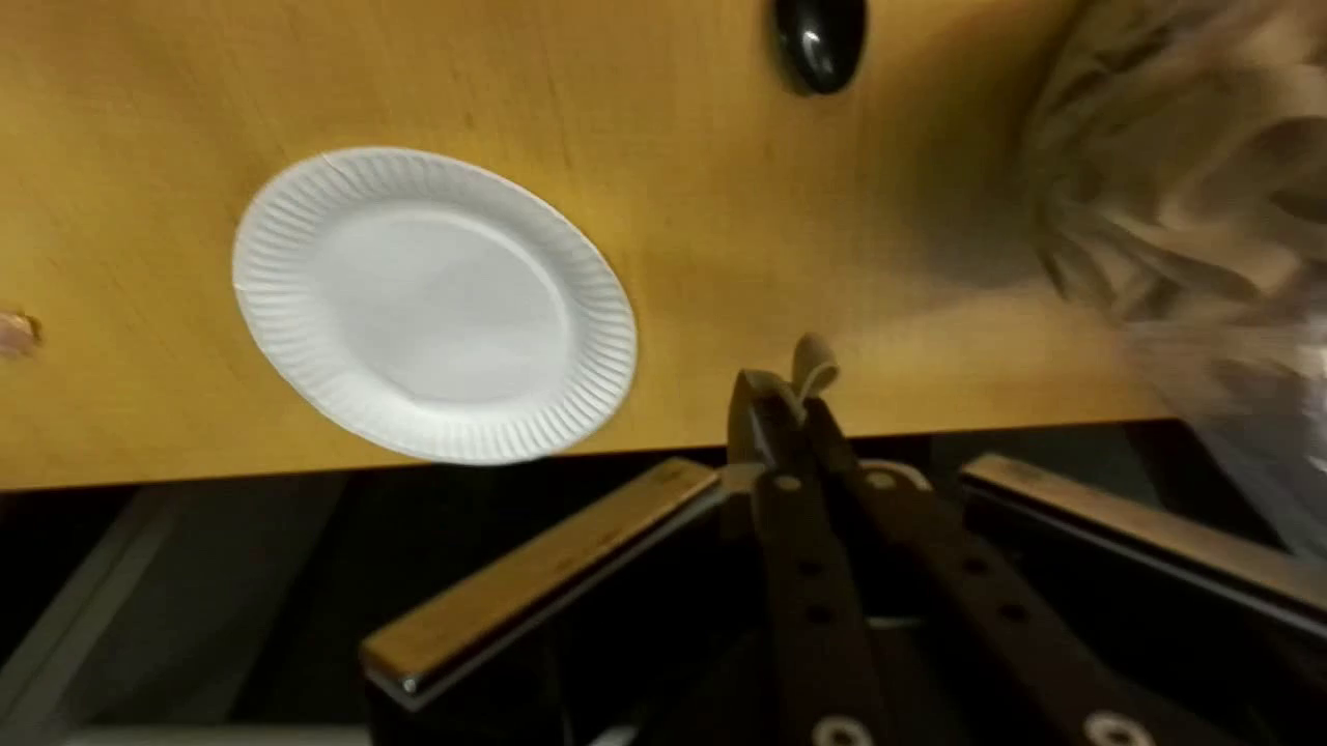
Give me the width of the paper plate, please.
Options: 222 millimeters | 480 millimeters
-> 222 millimeters
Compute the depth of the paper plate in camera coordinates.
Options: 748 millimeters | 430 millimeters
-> 430 millimeters
